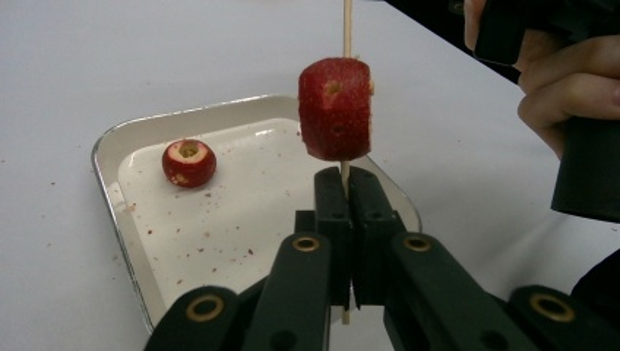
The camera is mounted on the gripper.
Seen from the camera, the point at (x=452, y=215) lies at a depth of 220mm.
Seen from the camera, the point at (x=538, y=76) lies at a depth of 129mm.
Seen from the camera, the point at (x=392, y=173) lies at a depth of 238mm.
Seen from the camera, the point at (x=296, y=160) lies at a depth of 220mm.
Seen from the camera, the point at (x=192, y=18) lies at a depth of 348mm.
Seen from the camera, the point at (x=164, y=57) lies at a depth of 279mm.
